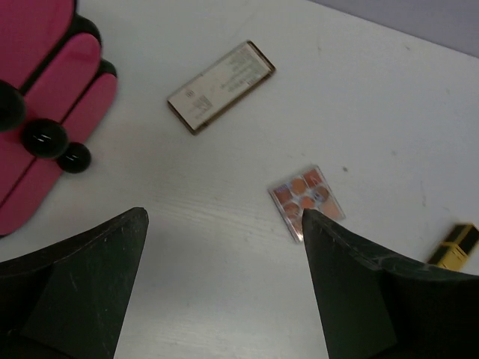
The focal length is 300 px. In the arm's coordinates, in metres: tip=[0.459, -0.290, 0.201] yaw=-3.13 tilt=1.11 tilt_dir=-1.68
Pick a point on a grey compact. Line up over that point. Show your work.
Grey compact: at (221, 86)
Where the gripper would land: (190, 230)
Gap right in the image ≈ 0.029 m
Gap up in the image ≈ 0.164 m
Image right, in the arm's axes = (cos(yaw), sin(yaw)) = (cos(-3.13), sin(-3.13)) = (-1.000, -0.012)
Image up, in the arm's axes = (-sin(yaw), cos(yaw)) = (0.012, -1.000)
Move = gap right * image right + gap up * image up = 0.029 * (-1.000, -0.012) + 0.164 * (0.012, -1.000) = (-0.027, -0.164) m
Goal = tip + move = (0.459, -0.290) + (-0.027, -0.164) = (0.432, -0.454) m
Distance to move = sqrt((-0.027)^2 + (-0.164)^2) = 0.166 m
Lined up before moving (within 0.02 m)? 0.166 >= 0.02, so no
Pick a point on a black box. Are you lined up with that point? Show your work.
Black box: at (447, 250)
Where the gripper would land: (190, 230)
Gap right in the image ≈ 0.299 m
Gap up in the image ≈ -0.020 m
Image right, in the arm's axes = (cos(yaw), sin(yaw)) = (cos(-3.13), sin(-3.13)) = (-1.000, -0.012)
Image up, in the arm's axes = (-sin(yaw), cos(yaw)) = (0.012, -1.000)
Move = gap right * image right + gap up * image up = 0.299 * (-1.000, -0.012) + (-0.020) * (0.012, -1.000) = (-0.299, 0.016) m
Goal = tip + move = (0.459, -0.290) + (-0.299, 0.016) = (0.160, -0.274) m
Distance to move = sqrt((-0.299)^2 + 0.016^2) = 0.299 m
Lined up (within 0.02 m)? 0.299 >= 0.02, so no
